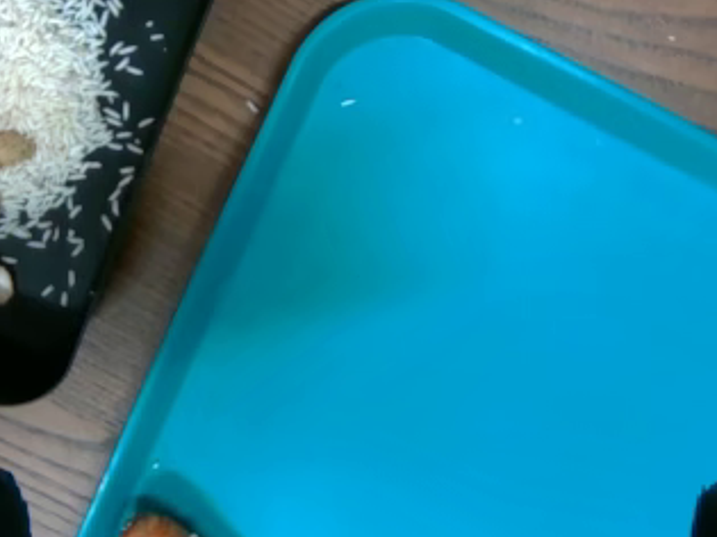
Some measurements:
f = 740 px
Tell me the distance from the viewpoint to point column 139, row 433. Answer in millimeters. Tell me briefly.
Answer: Point column 139, row 433 lies at roughly 303 millimetres from the camera.
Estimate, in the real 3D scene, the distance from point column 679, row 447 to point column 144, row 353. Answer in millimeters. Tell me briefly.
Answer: Taking depth into account, point column 679, row 447 and point column 144, row 353 are 241 millimetres apart.
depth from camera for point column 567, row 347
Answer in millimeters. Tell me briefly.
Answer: The camera sees point column 567, row 347 at a depth of 321 millimetres.
